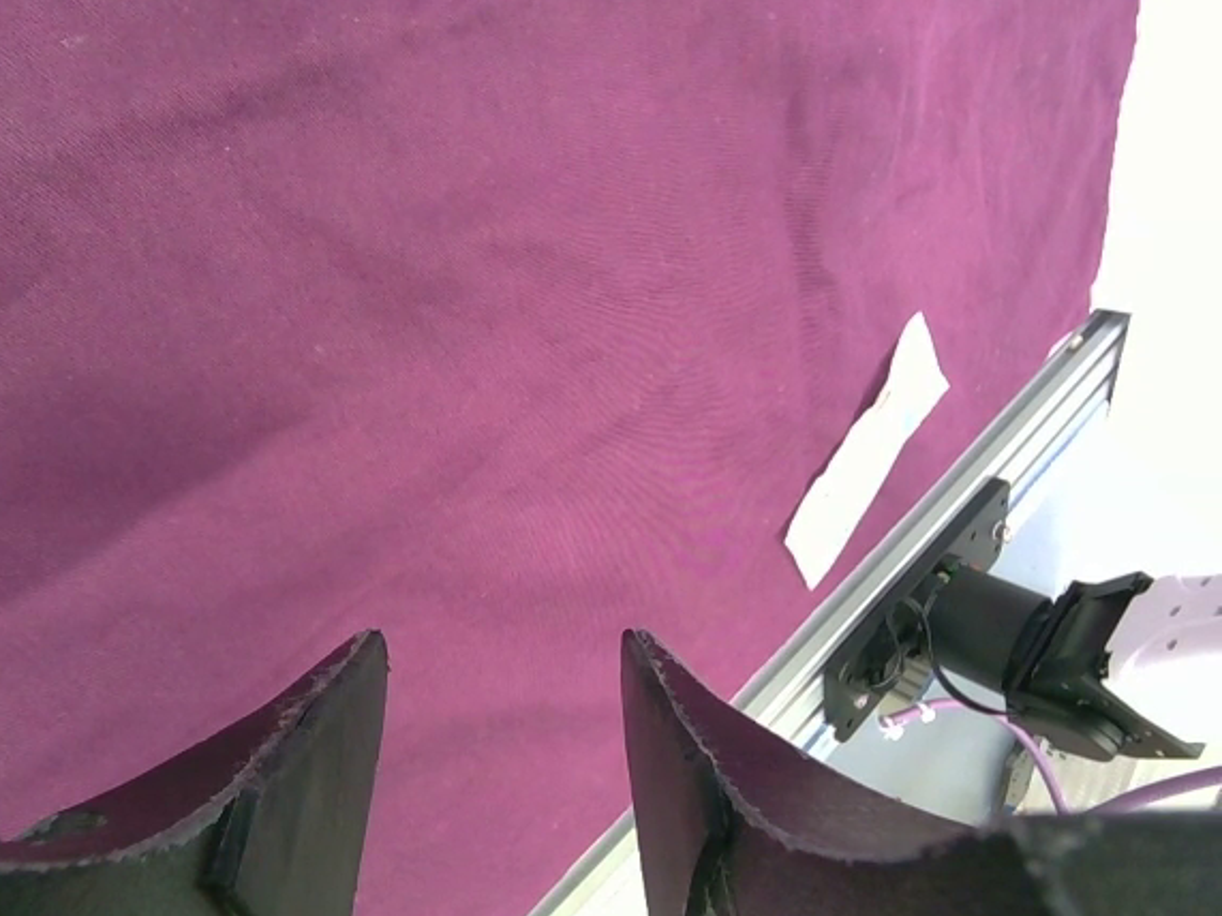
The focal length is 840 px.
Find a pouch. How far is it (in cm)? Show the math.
Location: (869, 441)
Edge pixels: (799, 569), (933, 345)
Size in pixels = √((933 - 799)² + (569 - 345)²) = 261 px
Real size ≈ 12.9 cm
Depth = focal length × real size / size in pixels = 840 × 12.9 / 261 = 41.5 cm
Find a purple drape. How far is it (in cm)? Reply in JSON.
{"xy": [388, 302], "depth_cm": 19.7}
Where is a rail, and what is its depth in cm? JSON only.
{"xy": [1051, 388], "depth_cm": 56.2}
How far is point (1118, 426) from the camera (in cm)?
66.6
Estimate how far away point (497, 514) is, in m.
0.24
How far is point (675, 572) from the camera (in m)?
0.32
